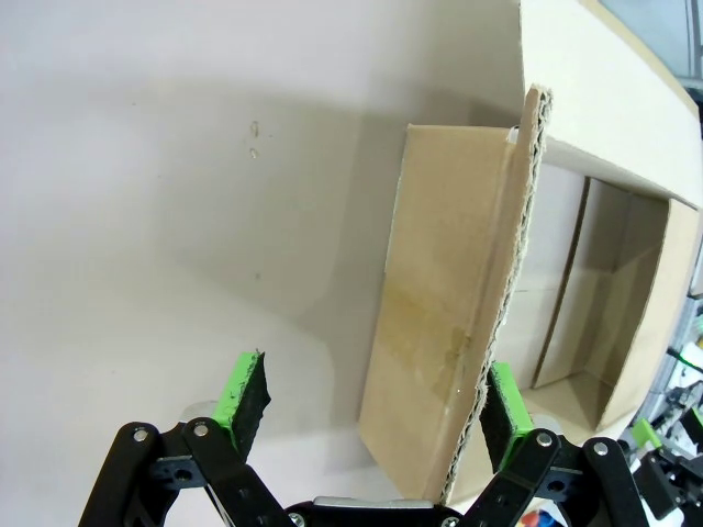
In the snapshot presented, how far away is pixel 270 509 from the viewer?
67mm

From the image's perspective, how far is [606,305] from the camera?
1.449 feet

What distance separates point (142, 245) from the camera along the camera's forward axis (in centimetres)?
21.8

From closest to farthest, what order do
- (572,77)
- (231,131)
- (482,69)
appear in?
(572,77)
(231,131)
(482,69)

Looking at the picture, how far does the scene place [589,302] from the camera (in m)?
0.423

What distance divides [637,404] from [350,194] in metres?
0.423

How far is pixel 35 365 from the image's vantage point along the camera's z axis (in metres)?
0.204

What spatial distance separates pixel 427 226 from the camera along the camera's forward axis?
23.4 cm

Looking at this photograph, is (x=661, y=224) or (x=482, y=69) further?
(x=661, y=224)

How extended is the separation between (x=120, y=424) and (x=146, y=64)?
244mm

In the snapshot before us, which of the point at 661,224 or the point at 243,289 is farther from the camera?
the point at 661,224

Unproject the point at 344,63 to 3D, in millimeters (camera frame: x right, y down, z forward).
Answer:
(-5, -133, 234)

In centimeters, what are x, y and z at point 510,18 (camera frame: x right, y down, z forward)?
(13.3, -21.2, 27.0)

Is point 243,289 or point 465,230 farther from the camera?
point 243,289

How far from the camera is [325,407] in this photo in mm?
312

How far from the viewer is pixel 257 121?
0.737 feet

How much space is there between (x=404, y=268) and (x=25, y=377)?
27.8cm

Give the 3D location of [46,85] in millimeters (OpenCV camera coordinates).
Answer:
(-176, -106, 163)

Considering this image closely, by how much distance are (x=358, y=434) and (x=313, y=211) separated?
20.4 centimetres

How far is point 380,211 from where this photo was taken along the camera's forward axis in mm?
278

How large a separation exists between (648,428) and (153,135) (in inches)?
18.06

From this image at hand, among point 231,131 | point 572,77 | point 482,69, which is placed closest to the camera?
point 572,77

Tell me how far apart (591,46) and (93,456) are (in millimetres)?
446
